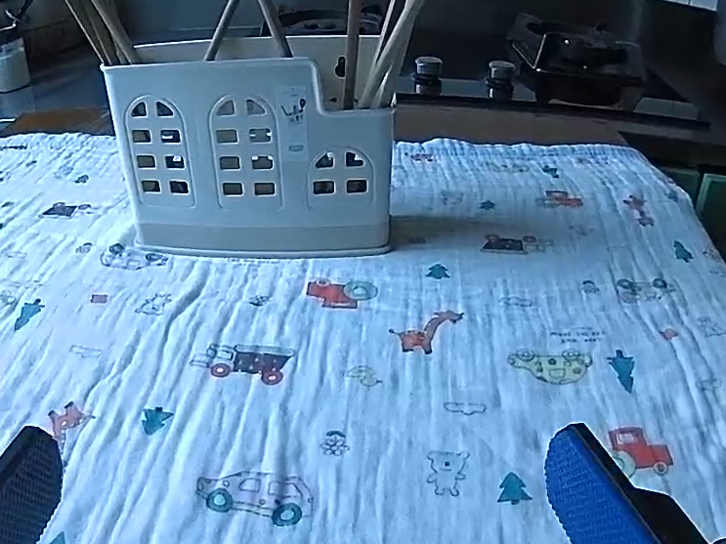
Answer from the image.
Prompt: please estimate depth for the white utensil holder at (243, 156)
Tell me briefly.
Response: About 39.4 cm from the camera.

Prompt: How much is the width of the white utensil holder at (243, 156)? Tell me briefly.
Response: Something like 18.9 cm.

